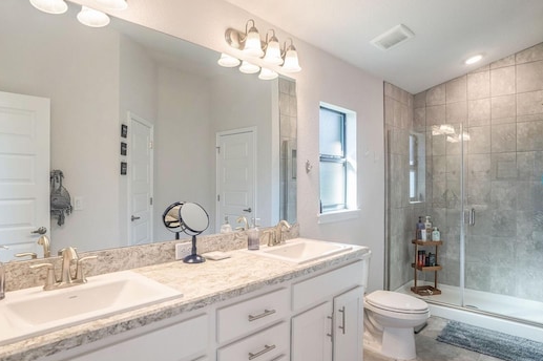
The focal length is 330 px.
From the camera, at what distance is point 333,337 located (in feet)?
5.77

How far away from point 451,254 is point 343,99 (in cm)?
227

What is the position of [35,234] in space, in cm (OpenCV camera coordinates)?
(-91, 21, 124)

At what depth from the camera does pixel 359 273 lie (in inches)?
79.6

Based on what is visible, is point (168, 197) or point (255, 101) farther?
point (255, 101)

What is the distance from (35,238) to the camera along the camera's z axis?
1241mm

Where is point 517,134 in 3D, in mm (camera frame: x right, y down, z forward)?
(2497, -462, 3403)

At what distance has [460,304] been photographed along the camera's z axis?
10.7 ft

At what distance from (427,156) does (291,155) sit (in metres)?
2.27

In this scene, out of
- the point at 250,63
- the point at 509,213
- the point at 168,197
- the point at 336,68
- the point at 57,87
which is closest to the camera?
the point at 57,87

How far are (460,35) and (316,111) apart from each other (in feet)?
4.62

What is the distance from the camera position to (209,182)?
189 cm

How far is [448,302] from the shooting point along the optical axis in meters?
3.35

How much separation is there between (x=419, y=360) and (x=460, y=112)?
2722 millimetres

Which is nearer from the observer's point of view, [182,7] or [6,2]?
[6,2]

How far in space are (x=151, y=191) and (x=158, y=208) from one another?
0.09 m

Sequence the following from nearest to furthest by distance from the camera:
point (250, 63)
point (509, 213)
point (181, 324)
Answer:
point (181, 324)
point (250, 63)
point (509, 213)

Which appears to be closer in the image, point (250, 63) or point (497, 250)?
point (250, 63)

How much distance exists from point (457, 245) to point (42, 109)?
4004 millimetres

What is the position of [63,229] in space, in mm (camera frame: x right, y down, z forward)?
(-846, 199, 1306)

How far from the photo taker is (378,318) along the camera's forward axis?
94.0 inches

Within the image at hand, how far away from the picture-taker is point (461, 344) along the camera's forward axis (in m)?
2.61

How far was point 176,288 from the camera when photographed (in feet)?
3.99
